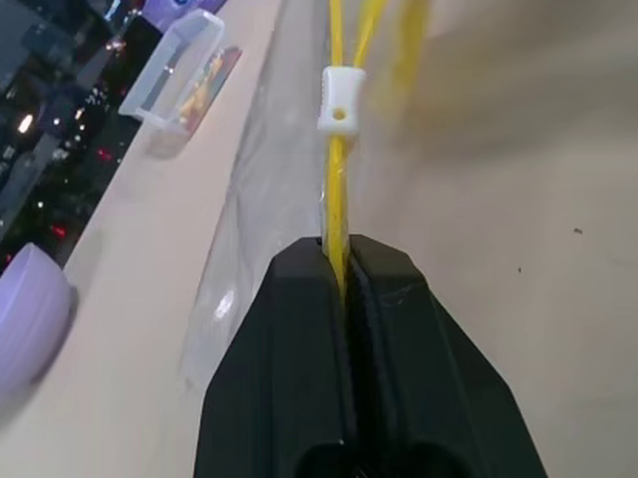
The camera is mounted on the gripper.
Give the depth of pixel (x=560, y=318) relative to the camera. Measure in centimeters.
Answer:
The camera is 14.6 centimeters from pixel (x=560, y=318).
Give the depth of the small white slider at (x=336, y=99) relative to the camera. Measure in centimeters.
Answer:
The camera is 9.6 centimeters from the small white slider at (x=336, y=99).
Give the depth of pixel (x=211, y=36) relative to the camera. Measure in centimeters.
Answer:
The camera is 49.6 centimeters from pixel (x=211, y=36).
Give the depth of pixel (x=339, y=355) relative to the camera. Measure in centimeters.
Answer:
The camera is 6.9 centimeters from pixel (x=339, y=355).
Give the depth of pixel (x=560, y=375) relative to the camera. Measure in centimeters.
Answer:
The camera is 13.9 centimeters from pixel (x=560, y=375).
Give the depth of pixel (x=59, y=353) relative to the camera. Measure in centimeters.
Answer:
The camera is 47.9 centimeters from pixel (x=59, y=353).
